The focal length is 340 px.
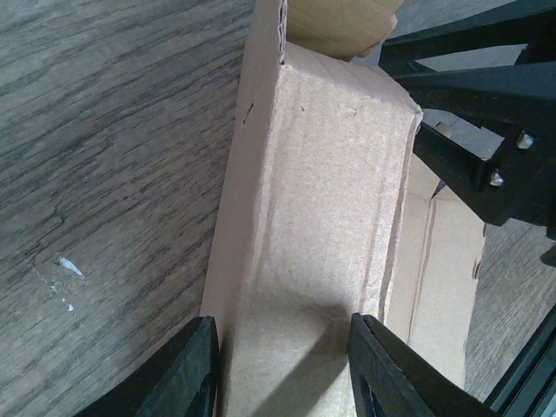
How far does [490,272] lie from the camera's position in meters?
0.26

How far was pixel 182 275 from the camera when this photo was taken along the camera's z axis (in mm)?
164

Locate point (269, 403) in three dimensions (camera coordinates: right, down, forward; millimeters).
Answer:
(-3, 49, 87)

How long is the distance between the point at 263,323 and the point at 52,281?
0.353 ft

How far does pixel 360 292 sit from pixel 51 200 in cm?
13.0

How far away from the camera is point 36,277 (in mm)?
140

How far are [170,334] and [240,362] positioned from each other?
0.299ft

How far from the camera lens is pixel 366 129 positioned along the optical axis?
0.09 meters

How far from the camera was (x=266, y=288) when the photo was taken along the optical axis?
0.284 feet

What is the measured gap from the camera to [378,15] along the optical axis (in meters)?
0.10

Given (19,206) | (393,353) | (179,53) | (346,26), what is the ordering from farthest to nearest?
1. (179,53)
2. (19,206)
3. (346,26)
4. (393,353)

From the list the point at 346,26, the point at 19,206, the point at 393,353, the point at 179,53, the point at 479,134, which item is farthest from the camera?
the point at 479,134

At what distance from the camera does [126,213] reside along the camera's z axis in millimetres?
154

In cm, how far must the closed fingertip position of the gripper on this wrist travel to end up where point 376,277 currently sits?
3.1

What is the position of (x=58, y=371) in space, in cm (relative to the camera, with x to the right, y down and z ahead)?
(-9.5, 6.8, 14.4)

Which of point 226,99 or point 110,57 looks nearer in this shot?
point 110,57

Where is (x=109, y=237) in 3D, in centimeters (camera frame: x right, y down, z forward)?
(-7.7, 1.2, 15.1)

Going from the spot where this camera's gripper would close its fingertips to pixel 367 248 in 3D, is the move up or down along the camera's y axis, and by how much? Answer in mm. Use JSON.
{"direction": "up", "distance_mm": 25}

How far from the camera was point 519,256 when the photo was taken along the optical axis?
27.6cm

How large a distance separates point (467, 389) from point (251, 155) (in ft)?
0.87

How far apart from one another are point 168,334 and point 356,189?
122mm

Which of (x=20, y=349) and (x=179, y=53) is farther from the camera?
(x=179, y=53)

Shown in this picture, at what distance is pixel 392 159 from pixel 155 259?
11.7 centimetres

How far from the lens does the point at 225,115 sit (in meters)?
0.17

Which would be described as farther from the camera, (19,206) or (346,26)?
(19,206)

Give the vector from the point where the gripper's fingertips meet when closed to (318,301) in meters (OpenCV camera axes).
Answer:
(0.009, -0.011, -0.004)

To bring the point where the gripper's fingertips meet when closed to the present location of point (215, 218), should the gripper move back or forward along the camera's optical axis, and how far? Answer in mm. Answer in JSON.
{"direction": "forward", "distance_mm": 76}
